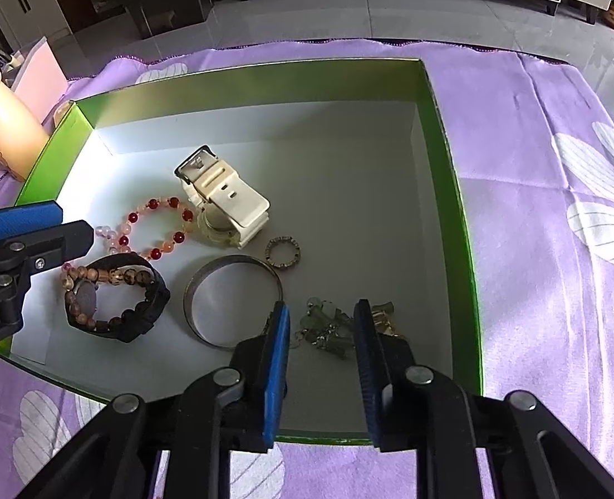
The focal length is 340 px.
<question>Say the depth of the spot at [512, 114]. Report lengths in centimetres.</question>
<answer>The depth is 24.9 cm.</answer>
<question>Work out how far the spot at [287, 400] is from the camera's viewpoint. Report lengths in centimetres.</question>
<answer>Approximately 17.2 cm.</answer>
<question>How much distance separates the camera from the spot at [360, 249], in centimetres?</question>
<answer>20.7 cm, roughly.</answer>
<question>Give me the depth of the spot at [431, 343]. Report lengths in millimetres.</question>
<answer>The spot at [431, 343] sits about 173 mm away.</answer>
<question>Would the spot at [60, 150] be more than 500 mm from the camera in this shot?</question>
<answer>no</answer>
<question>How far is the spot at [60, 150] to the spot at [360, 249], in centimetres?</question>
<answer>Best guess: 24.2 cm.</answer>
